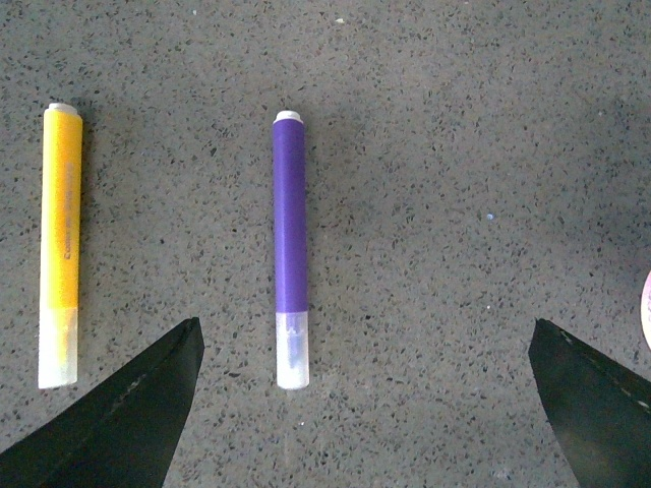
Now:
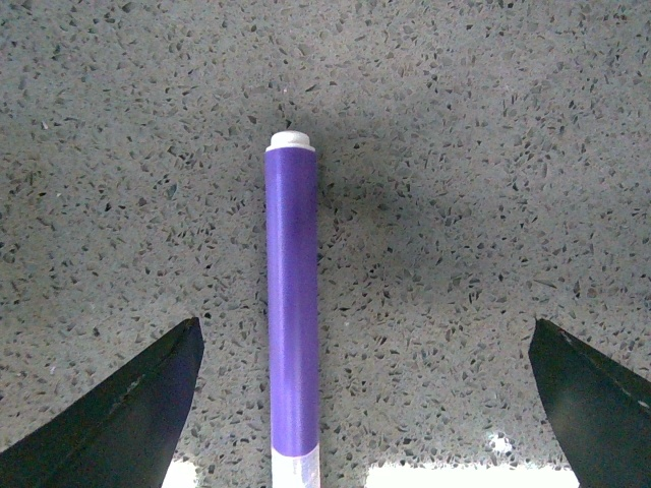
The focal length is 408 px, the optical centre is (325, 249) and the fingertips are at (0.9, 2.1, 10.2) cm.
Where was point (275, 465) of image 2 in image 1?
[278, 325]
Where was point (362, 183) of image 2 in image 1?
[334, 146]
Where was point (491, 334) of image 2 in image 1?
[423, 243]
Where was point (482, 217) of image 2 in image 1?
[413, 167]
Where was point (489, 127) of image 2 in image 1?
[415, 111]
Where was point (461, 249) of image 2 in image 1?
[399, 188]
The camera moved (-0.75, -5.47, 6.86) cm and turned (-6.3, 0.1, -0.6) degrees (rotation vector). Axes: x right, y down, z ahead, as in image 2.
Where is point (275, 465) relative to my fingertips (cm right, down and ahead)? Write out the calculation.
Match in image 1: (278, 325)
Lens distortion: small
Without the rotation = (278, 325) rotated by (6.3, -0.1, 0.6) degrees = (277, 279)
Parallax in y = 279 - 465 = -186 px
Pixels from centre = 279 - 249 = 30 px
Depth = (focal length * move down - pixels from centre * move ahead) / parallax = (408 * (-5.47) - 30 * 6.86) / (-186) = (-2231.76 - 205.8) / (-186) = -2437.56 / (-186) = 13.1 cm
Right of the camera = (x - centre x) * depth / focal length = (275 - 325) * 13.1 / 408 = -1.6 cm
Down from the camera = (y - centre y) * depth / focal length = (465 - 249) * 13.1 / 408 = 6.9 cm
From the fingertips = (right, down, depth) - fingertips = (-1.6, 6.9, 13.1) - (0.9, 2.1, 10.2) = (-2.5, 4.8, 2.9) cm
Between the fingers? no
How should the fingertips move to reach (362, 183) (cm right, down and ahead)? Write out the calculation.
Match in image 1: (334, 146)
Lens distortion: small
Without the rotation = (334, 146) rotated by (6.3, -0.1, 0.6) degrees = (335, 97)
Parallax in y = 97 - 183 = -86 px
Pixels from centre = 97 - 249 = -152 px
Depth = (focal length * move down - pixels from centre * move ahead) / parallax = (408 * (-5.47) - (-152) * 6.86) / (-86) = (-2231.76 - (-1042.72)) / (-86) = -1189.04 / (-86) = 13.8 cm
Right of the camera = (x - centre x) * depth / focal length = (362 - 325) * 13.8 / 408 = 1.3 cm
Down from the camera = (y - centre y) * depth / focal length = (183 - 249) * 13.8 / 408 = -2.2 cm
From the fingertips = (right, down, depth) - fingertips = (1.3, -2.2, 13.8) - (0.9, 2.1, 10.2) = (0.4, -4.3, 3.6) cm
Between the fingers? no
